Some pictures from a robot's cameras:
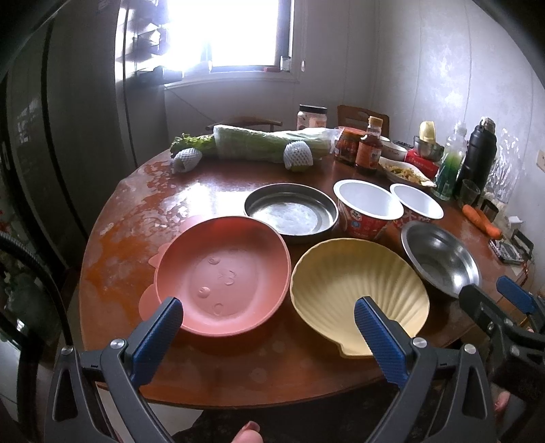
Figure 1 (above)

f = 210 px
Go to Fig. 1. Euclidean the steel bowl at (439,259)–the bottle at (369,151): 310 mm
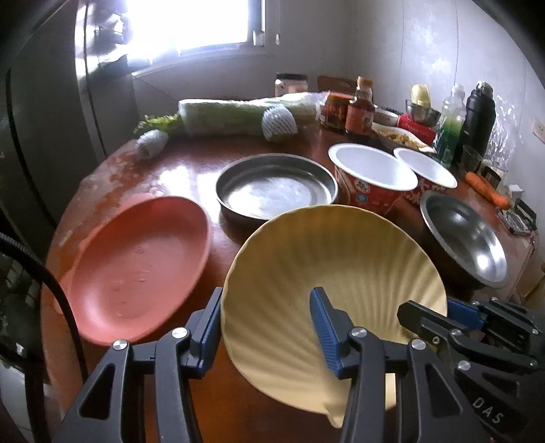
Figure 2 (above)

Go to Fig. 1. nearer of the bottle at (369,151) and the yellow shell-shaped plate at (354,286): the yellow shell-shaped plate
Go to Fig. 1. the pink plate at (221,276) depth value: 217 mm
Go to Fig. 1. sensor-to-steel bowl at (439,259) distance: 246 mm
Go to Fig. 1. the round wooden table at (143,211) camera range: 312 mm
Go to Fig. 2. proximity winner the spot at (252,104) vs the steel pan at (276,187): the steel pan at (276,187)
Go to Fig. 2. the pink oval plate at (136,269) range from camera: 158 mm
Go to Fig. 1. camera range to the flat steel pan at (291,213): 322 mm
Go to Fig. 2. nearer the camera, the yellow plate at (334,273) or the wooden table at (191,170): the yellow plate
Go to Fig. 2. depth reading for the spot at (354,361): 64 mm
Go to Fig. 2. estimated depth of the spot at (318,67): 1075 mm
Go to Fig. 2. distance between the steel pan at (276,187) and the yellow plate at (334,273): 144 mm
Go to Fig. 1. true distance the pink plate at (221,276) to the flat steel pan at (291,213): 156 mm
